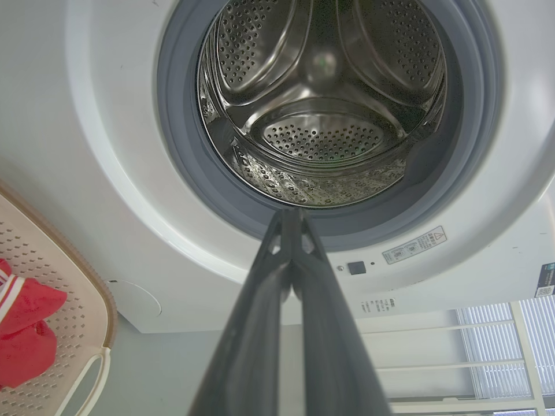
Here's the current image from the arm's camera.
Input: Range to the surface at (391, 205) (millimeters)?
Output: 360 millimeters or so.
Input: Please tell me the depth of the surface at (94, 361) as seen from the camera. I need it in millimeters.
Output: Around 391 millimeters.
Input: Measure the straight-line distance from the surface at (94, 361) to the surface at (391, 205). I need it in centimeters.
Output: Around 45 centimeters, point to point.
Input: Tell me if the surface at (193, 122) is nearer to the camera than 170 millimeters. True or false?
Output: false
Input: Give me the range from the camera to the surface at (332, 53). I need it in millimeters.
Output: About 584 millimeters from the camera.
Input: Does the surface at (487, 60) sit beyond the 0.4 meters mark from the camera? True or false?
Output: false
